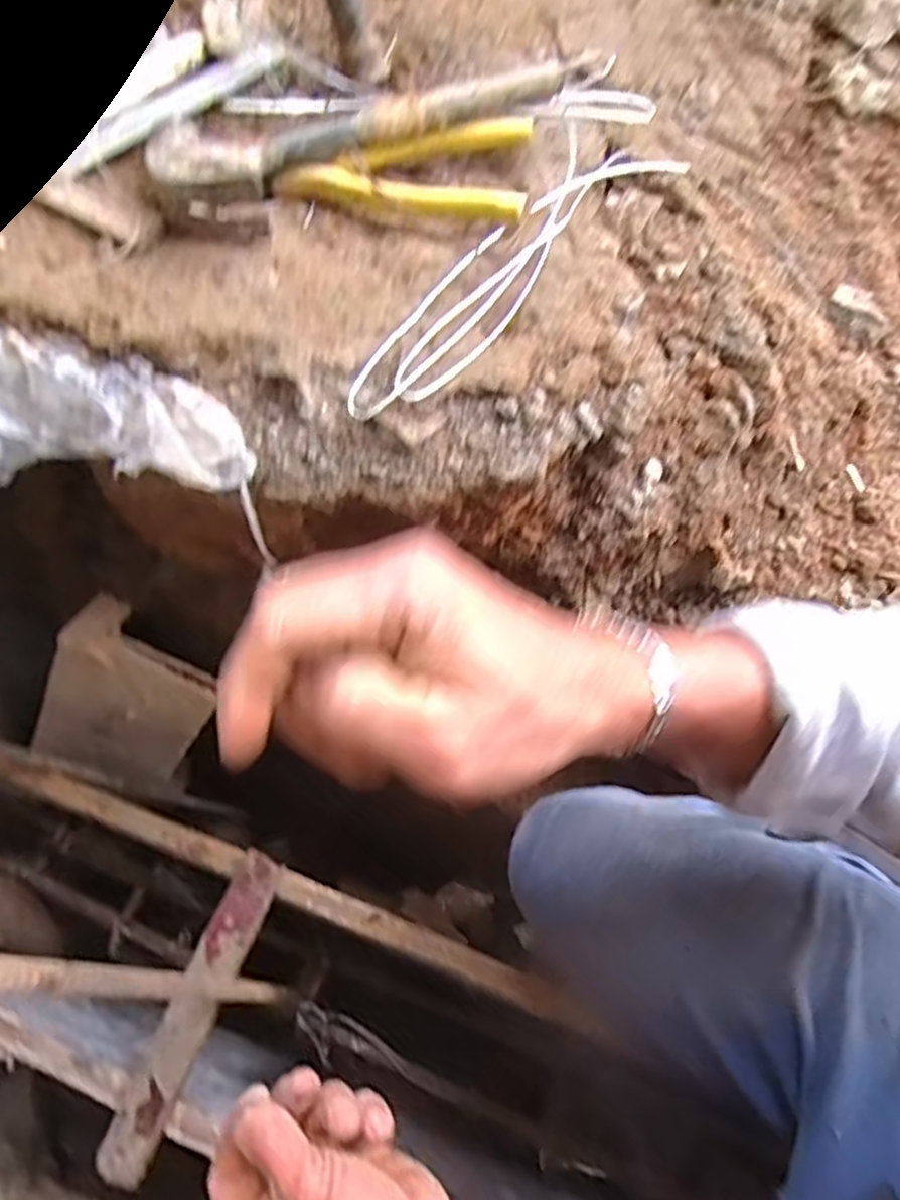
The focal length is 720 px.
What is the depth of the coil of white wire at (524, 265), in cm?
42.3
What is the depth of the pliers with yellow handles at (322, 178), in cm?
42.4
